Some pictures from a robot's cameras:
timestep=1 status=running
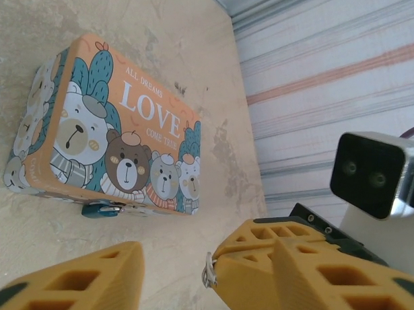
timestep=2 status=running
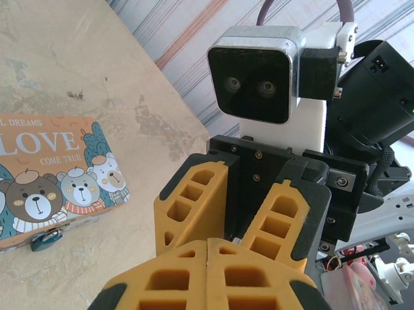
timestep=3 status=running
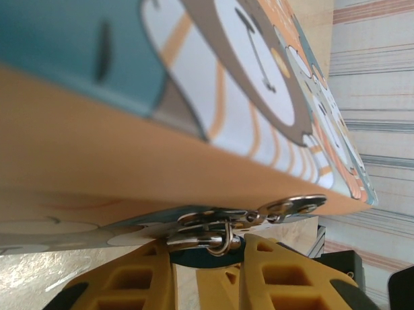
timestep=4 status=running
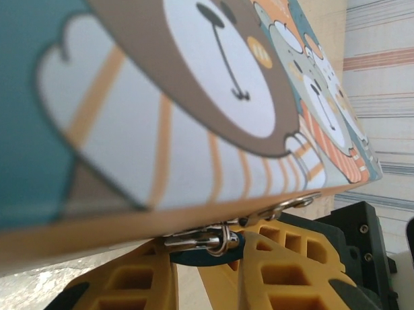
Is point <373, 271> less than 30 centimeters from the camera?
yep

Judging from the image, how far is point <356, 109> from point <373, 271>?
53.7 centimeters

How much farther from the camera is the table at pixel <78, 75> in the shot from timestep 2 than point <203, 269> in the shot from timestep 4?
36.2 centimeters

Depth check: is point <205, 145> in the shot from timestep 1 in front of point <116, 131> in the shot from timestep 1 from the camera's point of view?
nope

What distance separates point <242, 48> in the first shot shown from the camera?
80.4 centimeters

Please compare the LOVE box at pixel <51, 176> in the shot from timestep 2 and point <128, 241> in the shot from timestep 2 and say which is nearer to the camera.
the LOVE box at pixel <51, 176> in the shot from timestep 2

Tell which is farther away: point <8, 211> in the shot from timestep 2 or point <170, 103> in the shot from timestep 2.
point <170, 103> in the shot from timestep 2

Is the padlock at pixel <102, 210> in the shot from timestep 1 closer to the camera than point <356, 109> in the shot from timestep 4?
yep

